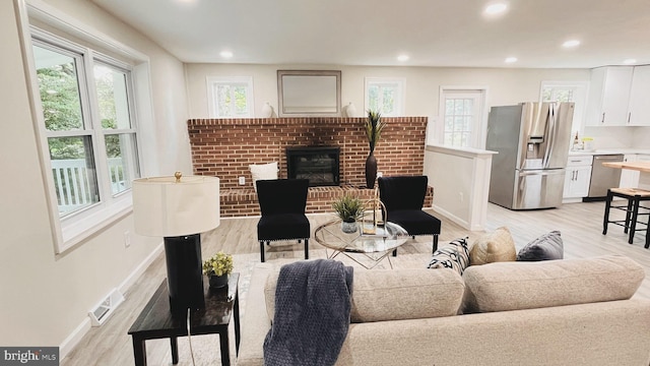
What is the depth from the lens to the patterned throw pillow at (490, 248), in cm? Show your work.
Opposite edges: (469, 251), (516, 252)
Physical size across the line of sight: about 23.9 cm
Apparent size = sqrt((516 - 469)^2 + (252 - 251)^2) = 47 px
Focal length: about 300 px
Distance = focal length * physical size / apparent size = 300 * 23.9 / 47 = 152.6 cm
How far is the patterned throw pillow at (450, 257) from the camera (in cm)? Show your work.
Opposite edges: (428, 264), (469, 263)
Physical size across the line of sight: about 20.6 cm
Apparent size = sqrt((469 - 428)^2 + (264 - 263)^2) = 41 px
Distance = focal length * physical size / apparent size = 300 * 20.6 / 41 = 150.7 cm
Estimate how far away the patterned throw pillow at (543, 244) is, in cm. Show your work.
Opposite edges: (517, 254), (563, 251)
Physical size across the line of sight: about 23.4 cm
Apparent size = sqrt((563 - 517)^2 + (254 - 251)^2) = 46 px
Distance = focal length * physical size / apparent size = 300 * 23.4 / 46 = 152.6 cm
